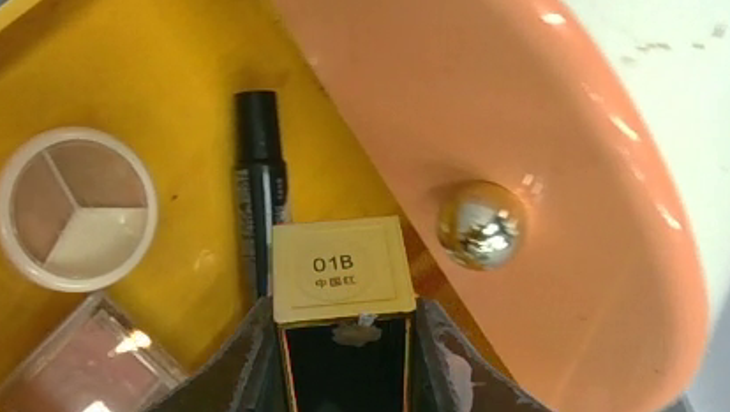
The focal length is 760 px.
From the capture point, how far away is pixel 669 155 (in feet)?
0.564

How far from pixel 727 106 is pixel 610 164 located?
0.045 metres

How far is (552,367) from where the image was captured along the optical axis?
23.8cm

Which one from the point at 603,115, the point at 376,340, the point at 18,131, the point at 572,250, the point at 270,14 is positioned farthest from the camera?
the point at 270,14

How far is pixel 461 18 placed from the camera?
0.549ft

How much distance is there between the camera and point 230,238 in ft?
0.888

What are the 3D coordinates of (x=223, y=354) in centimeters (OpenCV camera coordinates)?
(-2.1, 2.2, 11.2)

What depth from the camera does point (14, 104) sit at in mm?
227

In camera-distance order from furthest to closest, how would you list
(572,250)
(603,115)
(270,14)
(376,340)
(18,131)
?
(270,14)
(18,131)
(572,250)
(603,115)
(376,340)

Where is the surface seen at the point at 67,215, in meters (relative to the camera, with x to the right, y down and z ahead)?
(-0.088, 0.003, 0.224)

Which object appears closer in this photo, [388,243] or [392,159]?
[388,243]

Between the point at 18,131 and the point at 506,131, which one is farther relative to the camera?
the point at 18,131

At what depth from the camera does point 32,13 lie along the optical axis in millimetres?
176

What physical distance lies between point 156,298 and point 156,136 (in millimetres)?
54

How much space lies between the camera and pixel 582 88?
164mm

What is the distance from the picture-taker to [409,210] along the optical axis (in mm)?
223

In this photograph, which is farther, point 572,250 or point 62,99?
point 62,99

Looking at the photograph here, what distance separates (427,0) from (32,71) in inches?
5.15

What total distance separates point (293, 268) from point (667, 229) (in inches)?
3.81

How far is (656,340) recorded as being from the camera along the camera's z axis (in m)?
0.204

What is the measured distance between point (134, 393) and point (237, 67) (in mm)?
118

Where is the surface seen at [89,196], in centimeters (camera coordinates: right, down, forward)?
(-8.3, -0.3, 22.7)

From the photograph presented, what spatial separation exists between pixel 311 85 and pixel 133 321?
0.111 m
